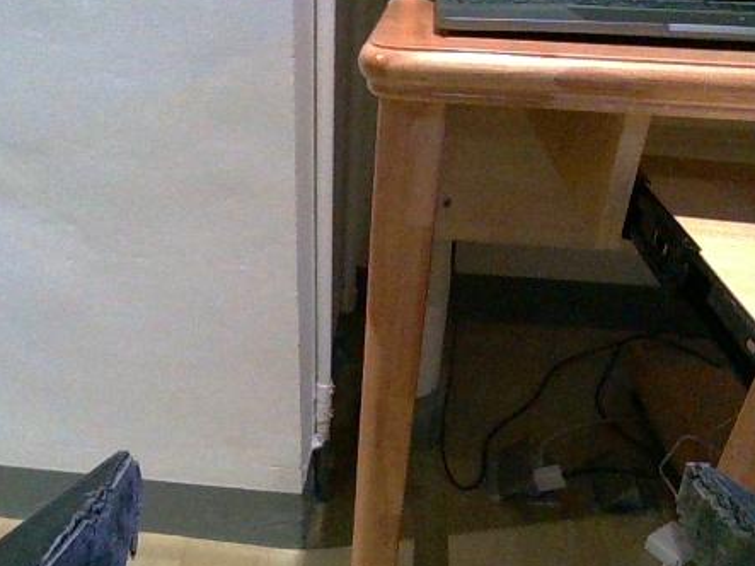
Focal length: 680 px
Prompt: The desk leg near <384, 401>: nearer than 60 centimeters to the end effector's fingertips? Return a boolean.
Response: True

